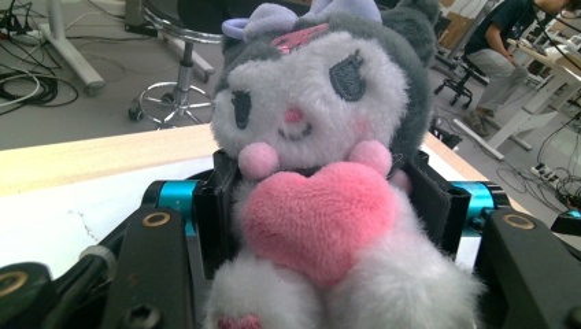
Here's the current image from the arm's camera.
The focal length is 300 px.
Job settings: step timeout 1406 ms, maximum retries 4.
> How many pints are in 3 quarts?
6 pints
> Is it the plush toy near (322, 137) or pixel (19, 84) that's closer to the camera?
The plush toy near (322, 137).
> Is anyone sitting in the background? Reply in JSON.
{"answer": "yes"}
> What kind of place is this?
A lab or workshop
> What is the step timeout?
The step timeout is 1406 ms.
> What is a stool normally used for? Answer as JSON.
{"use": "sitting on"}
